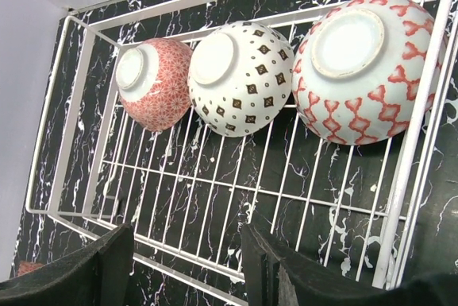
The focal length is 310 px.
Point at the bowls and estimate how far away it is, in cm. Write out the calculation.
Location: (243, 75)
Edge pixels: (234, 136), (245, 22)
Span in pixels = √((245 - 234)² + (136 - 22)²) = 115 px
True span ≈ 10.6 cm
Depth = focal length × true span / span in pixels = 310 × 10.6 / 115 = 28.6 cm
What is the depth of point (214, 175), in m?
0.392
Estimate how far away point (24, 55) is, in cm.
67.2
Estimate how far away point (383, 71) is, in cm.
20.7
